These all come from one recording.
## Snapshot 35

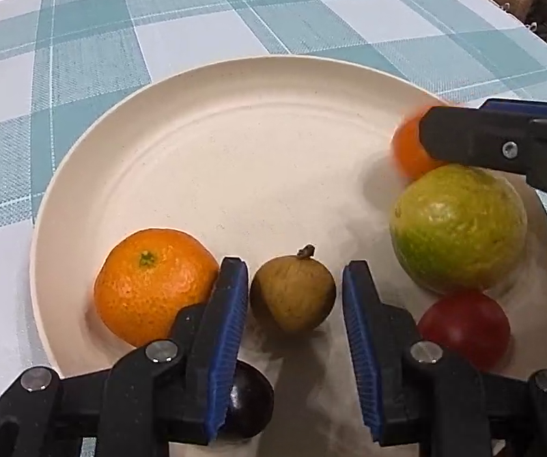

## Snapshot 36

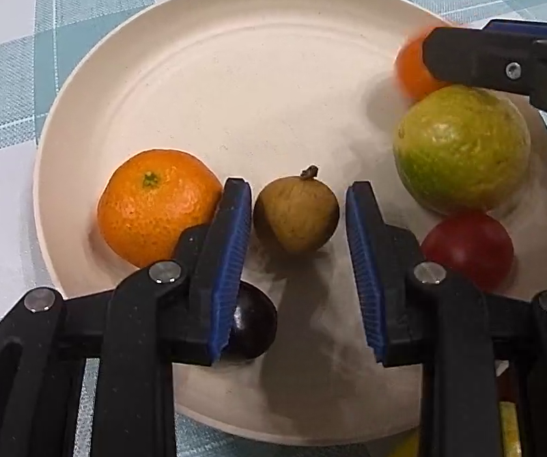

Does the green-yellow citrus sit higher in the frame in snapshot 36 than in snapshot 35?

yes

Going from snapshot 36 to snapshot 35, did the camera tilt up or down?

up

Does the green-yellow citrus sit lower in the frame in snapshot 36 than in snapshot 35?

no

